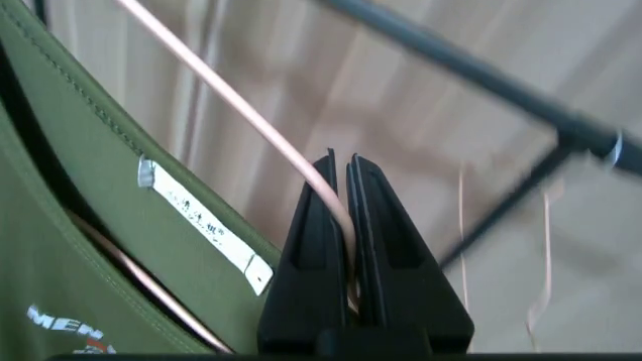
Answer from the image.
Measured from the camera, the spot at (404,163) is sixty-three centimetres away.
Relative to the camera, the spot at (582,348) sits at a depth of seventy-six centimetres.
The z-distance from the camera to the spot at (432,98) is fifty-four centimetres.
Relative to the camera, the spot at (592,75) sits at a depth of forty-six centimetres.
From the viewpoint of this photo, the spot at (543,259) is sixty-seven centimetres away.
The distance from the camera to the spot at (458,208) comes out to sixty-five centimetres.
